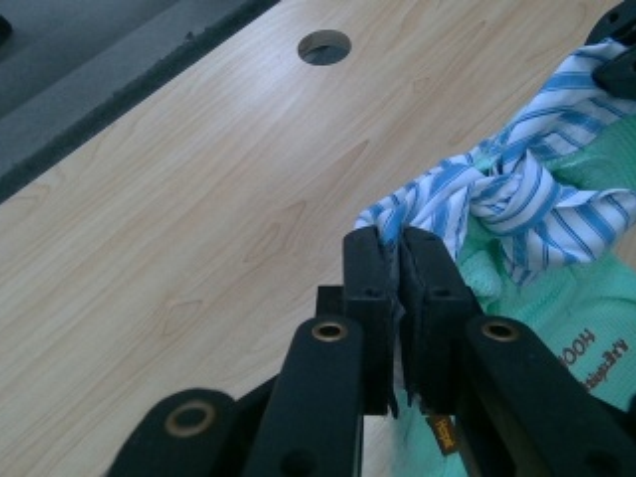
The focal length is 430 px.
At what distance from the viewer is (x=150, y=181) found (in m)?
0.339

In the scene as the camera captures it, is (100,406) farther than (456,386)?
Yes

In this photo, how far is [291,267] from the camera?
28.9 centimetres

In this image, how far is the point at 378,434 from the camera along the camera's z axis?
23.3cm

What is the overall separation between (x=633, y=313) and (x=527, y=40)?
25.1 centimetres

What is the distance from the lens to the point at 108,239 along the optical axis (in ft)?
1.044

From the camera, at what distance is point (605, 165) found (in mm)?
140

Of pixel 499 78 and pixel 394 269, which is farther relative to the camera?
pixel 499 78

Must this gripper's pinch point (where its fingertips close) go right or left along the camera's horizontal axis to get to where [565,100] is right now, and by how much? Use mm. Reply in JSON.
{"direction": "right", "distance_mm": 54}

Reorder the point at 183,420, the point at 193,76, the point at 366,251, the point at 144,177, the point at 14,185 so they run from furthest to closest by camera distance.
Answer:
the point at 14,185, the point at 193,76, the point at 144,177, the point at 366,251, the point at 183,420

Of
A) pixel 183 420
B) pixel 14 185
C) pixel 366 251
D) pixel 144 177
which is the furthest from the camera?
pixel 14 185

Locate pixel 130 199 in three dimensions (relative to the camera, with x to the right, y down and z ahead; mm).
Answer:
(-141, -29, 334)

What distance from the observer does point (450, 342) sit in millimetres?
74

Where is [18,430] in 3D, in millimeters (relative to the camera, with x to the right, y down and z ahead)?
(-174, 112, 261)

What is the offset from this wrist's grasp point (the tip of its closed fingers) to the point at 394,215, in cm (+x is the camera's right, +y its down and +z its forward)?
(0.1, -1.3, -1.2)

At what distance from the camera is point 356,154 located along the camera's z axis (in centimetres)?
32.8

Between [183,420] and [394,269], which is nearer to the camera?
[183,420]

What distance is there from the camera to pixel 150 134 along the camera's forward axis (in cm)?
36.3

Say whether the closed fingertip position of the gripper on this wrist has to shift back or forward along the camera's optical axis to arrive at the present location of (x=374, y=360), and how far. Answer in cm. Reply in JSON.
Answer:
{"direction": "back", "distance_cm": 3.6}

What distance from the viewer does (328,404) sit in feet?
0.183

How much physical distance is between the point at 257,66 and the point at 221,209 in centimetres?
15.0

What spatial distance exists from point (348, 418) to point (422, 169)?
279mm

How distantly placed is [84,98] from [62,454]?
1.212 meters

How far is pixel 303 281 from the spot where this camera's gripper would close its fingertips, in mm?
174

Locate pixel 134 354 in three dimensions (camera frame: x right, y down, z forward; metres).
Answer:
(-0.114, 0.072, 0.274)

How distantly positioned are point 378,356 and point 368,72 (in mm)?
336

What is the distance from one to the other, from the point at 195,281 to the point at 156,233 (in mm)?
52
